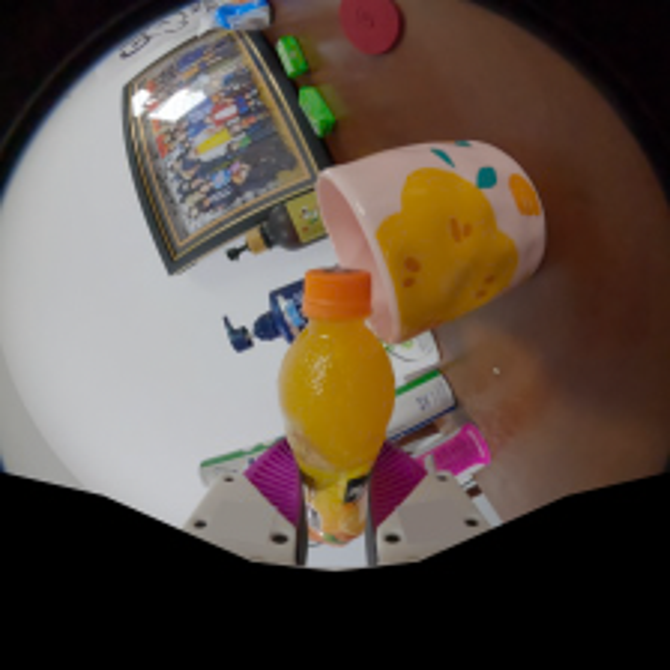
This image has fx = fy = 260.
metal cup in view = Nope
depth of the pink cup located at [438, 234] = 0.08 meters
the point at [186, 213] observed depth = 0.39 meters
